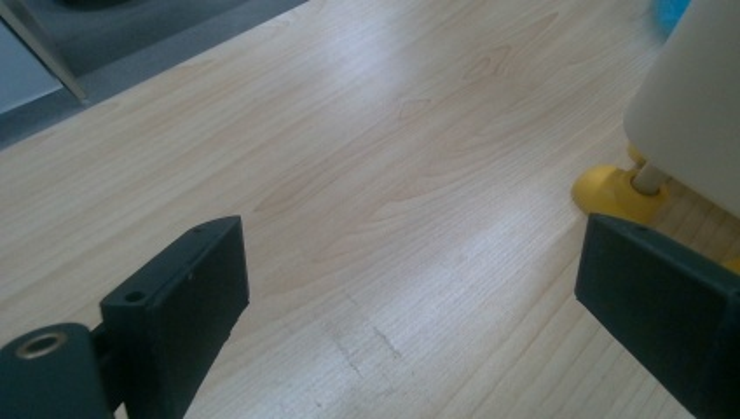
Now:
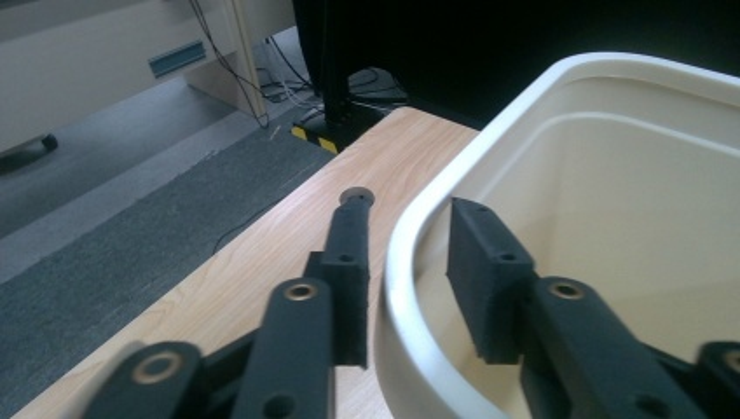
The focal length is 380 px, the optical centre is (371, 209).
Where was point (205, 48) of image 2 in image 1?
out of view
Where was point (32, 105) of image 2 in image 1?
out of view
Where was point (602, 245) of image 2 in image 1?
out of view
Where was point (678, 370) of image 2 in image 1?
on the gripper
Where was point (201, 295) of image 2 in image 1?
[320, 19]
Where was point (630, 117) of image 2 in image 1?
out of view
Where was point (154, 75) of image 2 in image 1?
out of view
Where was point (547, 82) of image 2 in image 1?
out of view
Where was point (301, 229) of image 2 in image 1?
out of view
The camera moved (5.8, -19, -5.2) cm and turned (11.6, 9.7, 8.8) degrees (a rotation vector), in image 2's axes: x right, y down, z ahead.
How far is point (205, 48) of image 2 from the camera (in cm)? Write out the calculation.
In image 1: out of view, so can't triangulate
Depth ≈ 138.2 cm
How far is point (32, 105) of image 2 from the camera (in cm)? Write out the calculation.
In image 1: out of view, so can't triangulate
Depth ≈ 107.2 cm
